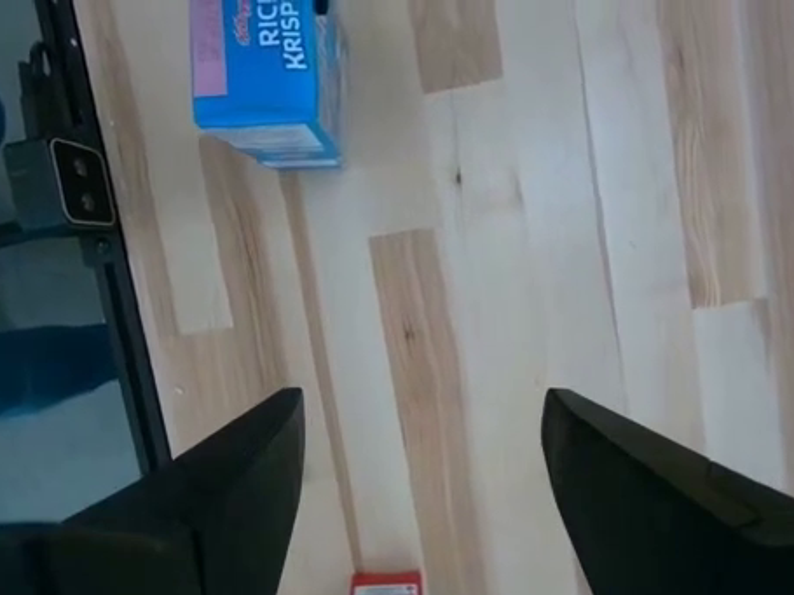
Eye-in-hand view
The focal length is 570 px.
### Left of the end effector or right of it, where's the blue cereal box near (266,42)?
left

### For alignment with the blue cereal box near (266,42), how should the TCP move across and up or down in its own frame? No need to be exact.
2 in to the left, 3 in up

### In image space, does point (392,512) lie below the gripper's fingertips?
yep

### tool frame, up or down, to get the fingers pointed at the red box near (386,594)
down

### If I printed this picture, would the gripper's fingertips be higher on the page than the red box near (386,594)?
yep

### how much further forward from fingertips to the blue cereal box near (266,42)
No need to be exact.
roughly 5 in

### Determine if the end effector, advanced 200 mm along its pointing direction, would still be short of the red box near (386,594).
nope

